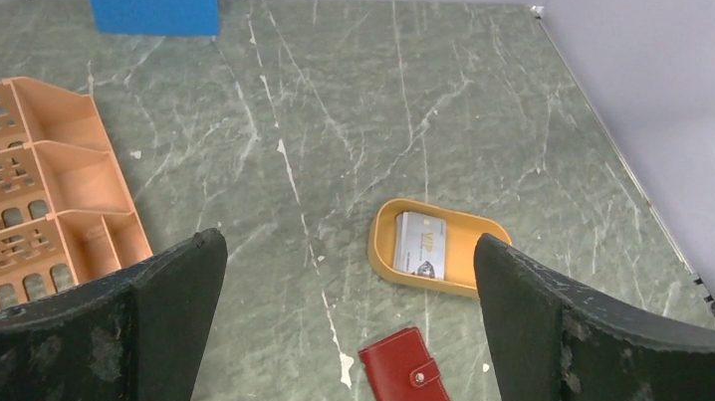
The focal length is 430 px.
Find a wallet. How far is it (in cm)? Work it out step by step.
Location: (401, 369)
Endpoints: (375, 394), (438, 369)
Span in the image = √((438 − 375)² + (394 − 369)²) = 68 px
Real span ≈ 7.7 cm
Depth = focal length × real span / span in the image = 430 × 7.7 / 68 = 48.7 cm
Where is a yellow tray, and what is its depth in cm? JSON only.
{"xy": [466, 225], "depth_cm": 59.3}
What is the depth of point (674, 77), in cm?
73.1
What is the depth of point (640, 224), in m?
0.718
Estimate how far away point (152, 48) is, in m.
0.603
